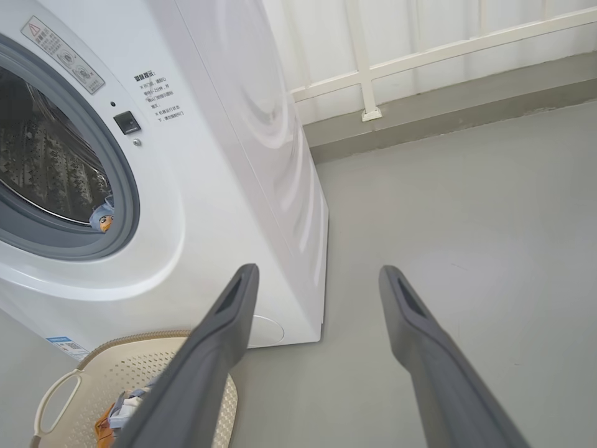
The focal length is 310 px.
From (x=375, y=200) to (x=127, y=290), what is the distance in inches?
23.16

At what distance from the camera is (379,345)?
0.51m

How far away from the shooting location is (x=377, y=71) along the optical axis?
0.93 meters

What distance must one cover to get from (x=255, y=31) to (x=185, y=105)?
240 mm

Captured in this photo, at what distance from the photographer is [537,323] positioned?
447 millimetres

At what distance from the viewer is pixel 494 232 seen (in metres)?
0.59

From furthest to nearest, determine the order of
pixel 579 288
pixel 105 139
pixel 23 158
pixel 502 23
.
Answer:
pixel 502 23, pixel 23 158, pixel 579 288, pixel 105 139

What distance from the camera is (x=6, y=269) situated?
509mm

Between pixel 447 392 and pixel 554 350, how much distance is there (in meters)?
0.51

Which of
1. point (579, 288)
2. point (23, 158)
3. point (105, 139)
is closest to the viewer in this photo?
point (105, 139)

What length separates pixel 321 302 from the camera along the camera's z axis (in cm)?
57.0

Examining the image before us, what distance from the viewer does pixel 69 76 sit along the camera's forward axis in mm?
298

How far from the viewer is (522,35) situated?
0.82 metres

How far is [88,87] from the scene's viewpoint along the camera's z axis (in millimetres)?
301

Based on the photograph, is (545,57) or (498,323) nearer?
(498,323)

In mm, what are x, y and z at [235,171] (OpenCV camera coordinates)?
(-68, -56, 330)

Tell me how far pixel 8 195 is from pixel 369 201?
0.73 metres

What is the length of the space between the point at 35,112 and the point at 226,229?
20.88 inches

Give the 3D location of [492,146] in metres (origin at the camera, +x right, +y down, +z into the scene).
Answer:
(0.517, -0.206, 0.791)

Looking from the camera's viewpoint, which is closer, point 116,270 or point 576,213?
point 116,270

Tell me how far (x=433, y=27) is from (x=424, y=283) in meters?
0.75

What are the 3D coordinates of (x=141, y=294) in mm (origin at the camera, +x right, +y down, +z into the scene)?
(-248, 111, 485)

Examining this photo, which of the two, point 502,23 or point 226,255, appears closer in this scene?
point 226,255
